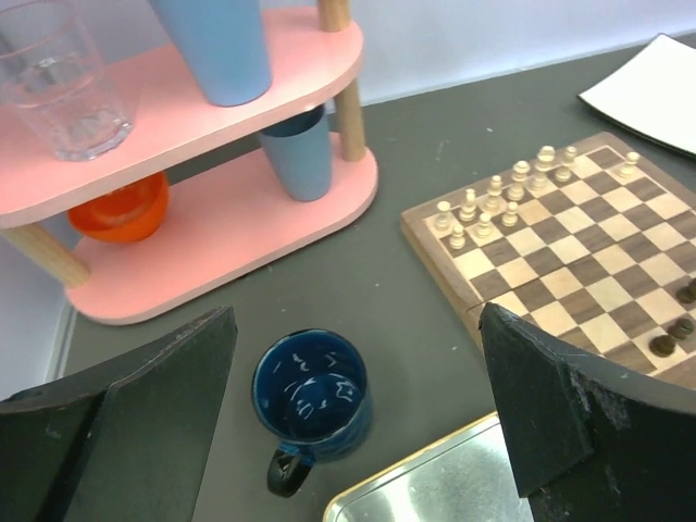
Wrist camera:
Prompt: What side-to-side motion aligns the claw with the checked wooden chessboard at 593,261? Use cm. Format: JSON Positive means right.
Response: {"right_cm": 23.4}

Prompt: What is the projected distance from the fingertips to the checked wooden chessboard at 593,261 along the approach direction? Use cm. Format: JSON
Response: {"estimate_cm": 19.0}

